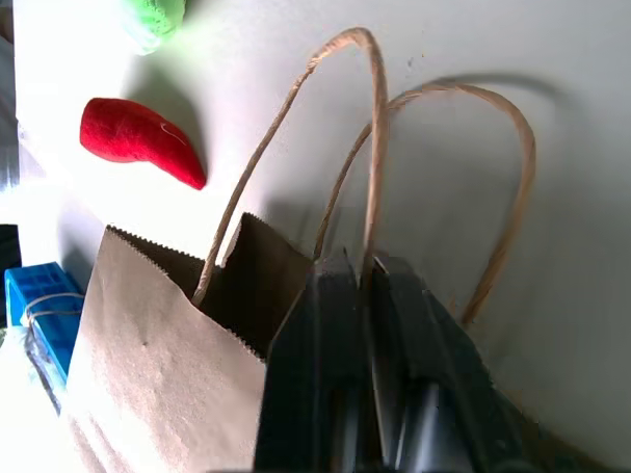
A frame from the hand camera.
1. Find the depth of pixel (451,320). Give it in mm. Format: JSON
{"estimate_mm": 71}
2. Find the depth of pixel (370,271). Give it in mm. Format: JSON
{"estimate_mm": 87}
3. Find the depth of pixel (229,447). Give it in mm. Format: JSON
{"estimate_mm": 111}
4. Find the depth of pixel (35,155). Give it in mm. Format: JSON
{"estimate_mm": 493}
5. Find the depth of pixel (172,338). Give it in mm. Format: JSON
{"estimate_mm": 135}
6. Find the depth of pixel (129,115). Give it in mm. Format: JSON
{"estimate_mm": 263}
